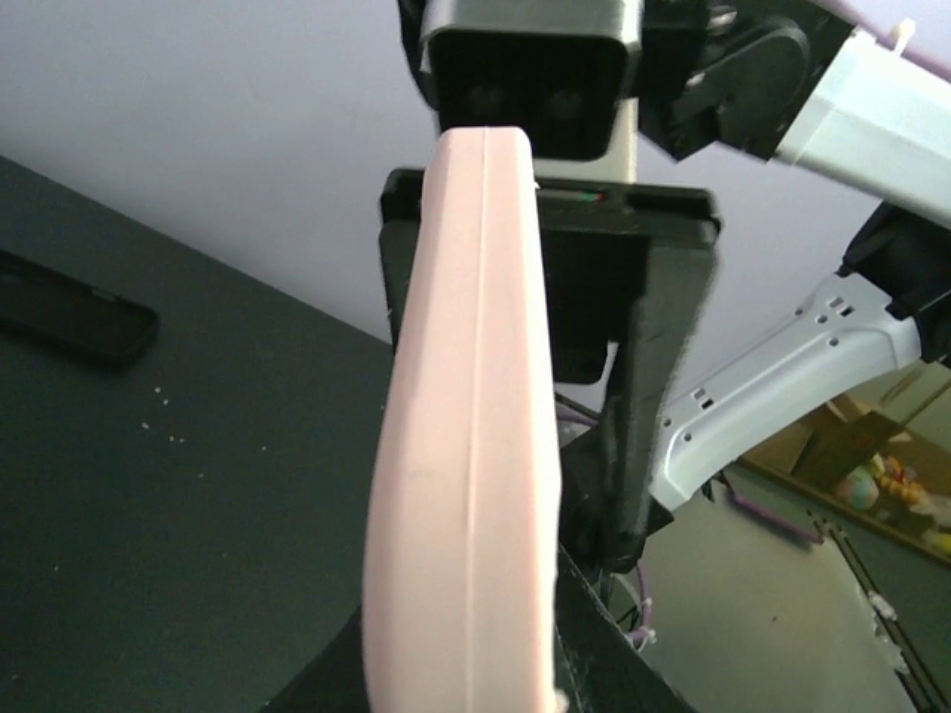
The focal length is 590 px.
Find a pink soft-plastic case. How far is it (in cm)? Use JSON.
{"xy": [461, 557], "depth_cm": 5.8}
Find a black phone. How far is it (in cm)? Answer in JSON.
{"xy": [51, 308], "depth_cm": 46.5}
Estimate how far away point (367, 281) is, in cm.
70.9
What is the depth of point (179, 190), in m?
0.670
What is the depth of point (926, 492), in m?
3.000
